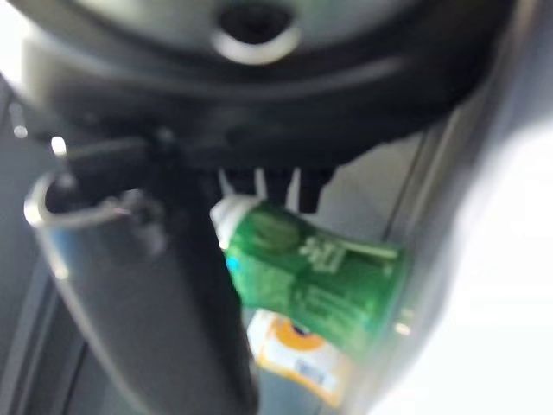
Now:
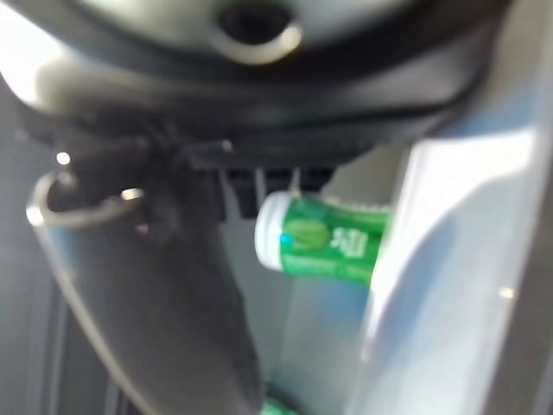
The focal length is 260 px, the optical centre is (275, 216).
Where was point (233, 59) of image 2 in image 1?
moved
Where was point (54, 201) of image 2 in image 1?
on the gripper
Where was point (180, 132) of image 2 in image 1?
on the gripper
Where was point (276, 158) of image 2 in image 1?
on the gripper
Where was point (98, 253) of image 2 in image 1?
moved
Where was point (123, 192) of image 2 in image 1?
moved
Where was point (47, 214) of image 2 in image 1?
on the gripper
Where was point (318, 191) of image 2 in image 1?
on the gripper
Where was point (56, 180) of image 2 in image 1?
on the gripper
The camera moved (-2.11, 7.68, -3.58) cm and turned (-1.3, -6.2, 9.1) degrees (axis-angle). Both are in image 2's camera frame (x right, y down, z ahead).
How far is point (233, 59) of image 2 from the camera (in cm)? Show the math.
Match in image 1: it moved, so can't triangulate
Depth by eye ~ 4.8 cm
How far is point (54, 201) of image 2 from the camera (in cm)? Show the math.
Match in image 1: it moves with the camera, so can't triangulate
Depth by eye ~ 5.9 cm
